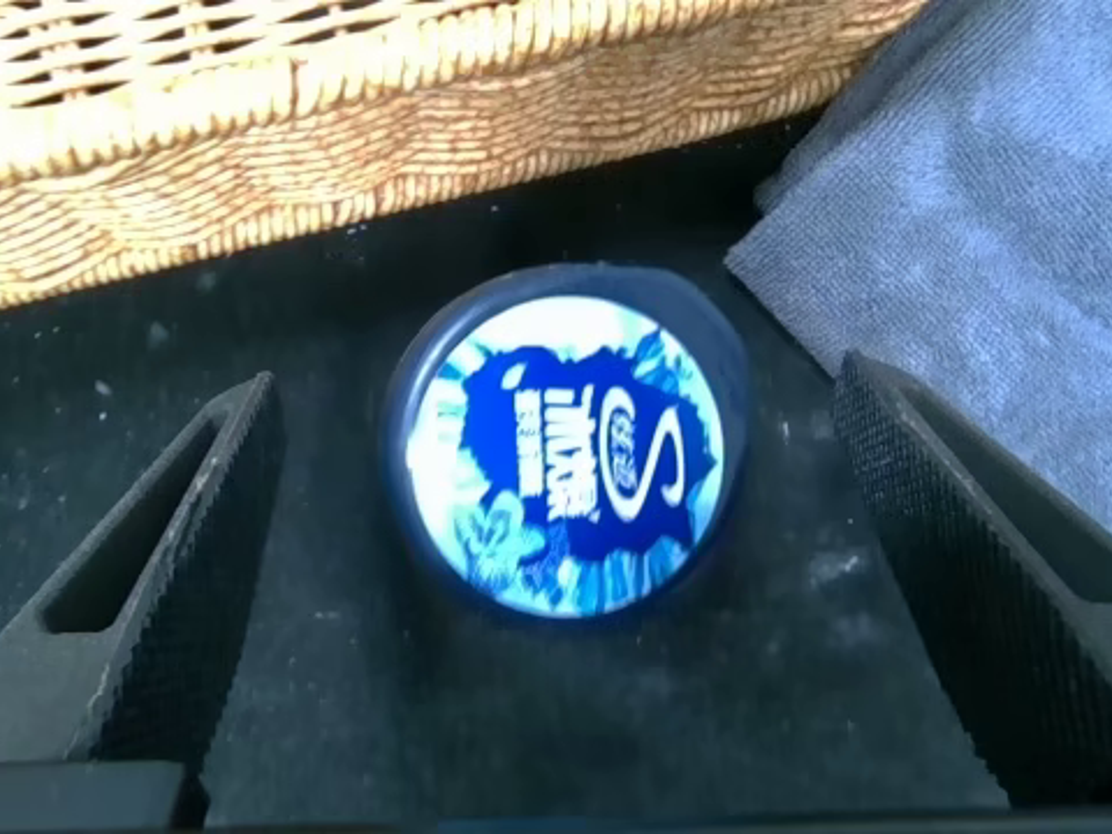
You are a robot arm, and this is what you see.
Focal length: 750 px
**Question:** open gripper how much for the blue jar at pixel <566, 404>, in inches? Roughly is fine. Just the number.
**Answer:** 2

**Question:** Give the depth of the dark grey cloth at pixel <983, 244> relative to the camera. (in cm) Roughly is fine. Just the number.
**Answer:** 16

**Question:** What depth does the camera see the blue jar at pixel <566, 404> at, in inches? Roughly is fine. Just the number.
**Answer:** 4

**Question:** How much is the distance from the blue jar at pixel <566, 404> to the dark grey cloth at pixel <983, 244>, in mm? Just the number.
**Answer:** 119

